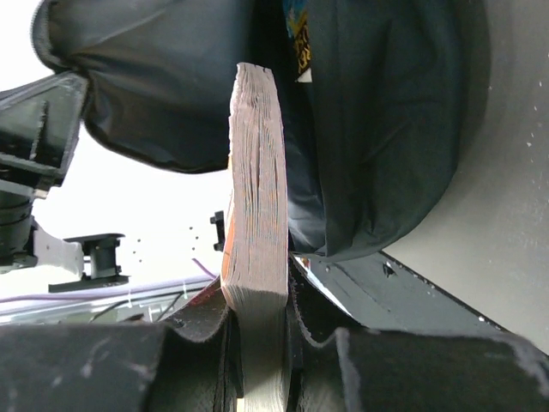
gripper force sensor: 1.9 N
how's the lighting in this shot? it's uneven, with the white area on the left very bright and washed out while the black things stay quite dark.
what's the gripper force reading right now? 1.9 N
am i right that the book @ column 257, row 172 is further from camera than the bag @ column 386, row 130
Return a boolean. false
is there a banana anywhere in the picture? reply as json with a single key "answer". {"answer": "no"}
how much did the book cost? can't tell from the photo
